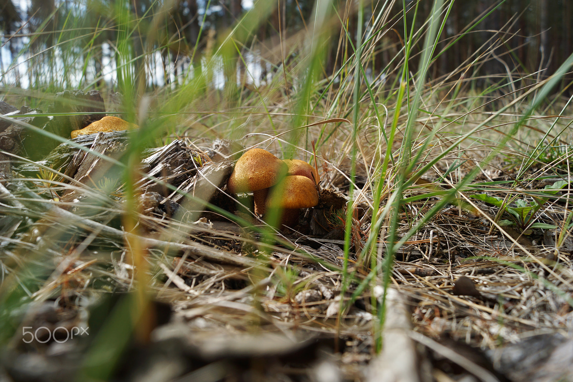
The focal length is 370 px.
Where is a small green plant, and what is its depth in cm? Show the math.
Pixel: (525, 207)
Edge pixels: (473, 196), (567, 183)
Size in pixels = √((567 − 473)² + (196 − 183)²) = 95 px
Physical size ≈ 6.5 cm
Depth = focal length × physical size ÷ size in pixels = 370 × 6.5 ÷ 95 = 25.3 cm
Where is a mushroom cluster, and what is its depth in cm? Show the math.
Pixel: (271, 175)
Edge pixels: (235, 167), (317, 201)
Size in pixels = √((317 − 235)² + (201 − 167)²) = 89 px
Physical size ≈ 6.0 cm
Depth = focal length × physical size ÷ size in pixels = 370 × 6.0 ÷ 89 = 24.9 cm
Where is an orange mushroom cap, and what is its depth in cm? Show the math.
Pixel: (104, 126)
Edge pixels: (71, 132), (136, 124)
Size in pixels = √((136 − 71)² + (132 − 124)²) = 65 px
Physical size ≈ 5.3 cm
Depth = focal length × physical size ÷ size in pixels = 370 × 5.3 ÷ 65 = 30.2 cm
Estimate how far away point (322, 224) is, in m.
0.275
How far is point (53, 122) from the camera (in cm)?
30.7
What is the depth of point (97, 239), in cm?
20.1
